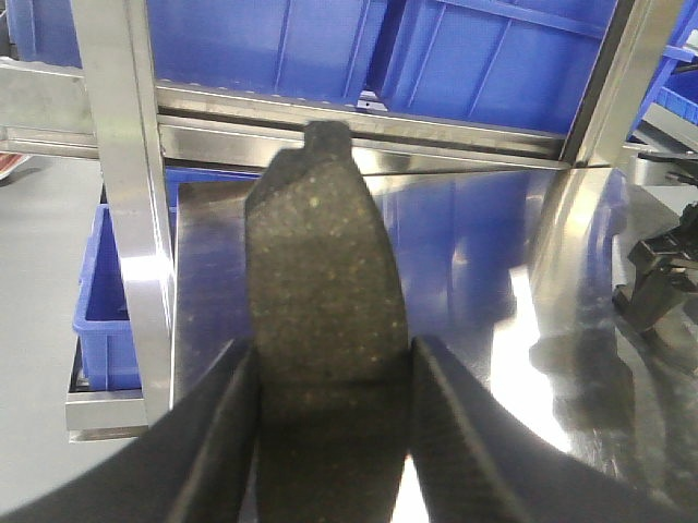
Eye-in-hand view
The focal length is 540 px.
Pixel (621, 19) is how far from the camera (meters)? Maybe 0.667 m.
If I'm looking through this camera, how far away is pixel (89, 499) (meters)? Roughly 0.062 m from the viewpoint.
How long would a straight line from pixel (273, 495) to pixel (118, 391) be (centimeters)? Roughly 89.1 cm in a straight line.
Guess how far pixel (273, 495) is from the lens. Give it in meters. About 0.117 m from the camera.
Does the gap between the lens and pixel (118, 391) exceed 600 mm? yes
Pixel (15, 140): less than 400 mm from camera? no
